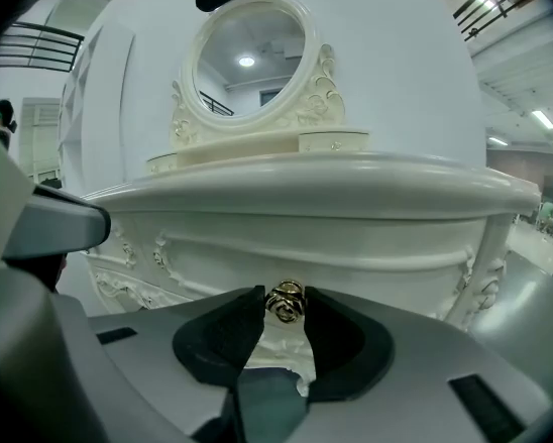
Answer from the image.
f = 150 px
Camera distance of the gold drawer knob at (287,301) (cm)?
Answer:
9.8 centimetres.
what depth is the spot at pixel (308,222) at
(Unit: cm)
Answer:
It's about 9.0 centimetres away.
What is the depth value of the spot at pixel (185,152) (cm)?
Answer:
That's 40.9 centimetres.
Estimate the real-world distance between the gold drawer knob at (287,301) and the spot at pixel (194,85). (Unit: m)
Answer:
Roughly 0.755 metres.
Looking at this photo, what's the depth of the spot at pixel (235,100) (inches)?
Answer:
18.3 inches.
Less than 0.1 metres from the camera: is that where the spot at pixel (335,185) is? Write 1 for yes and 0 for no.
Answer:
1
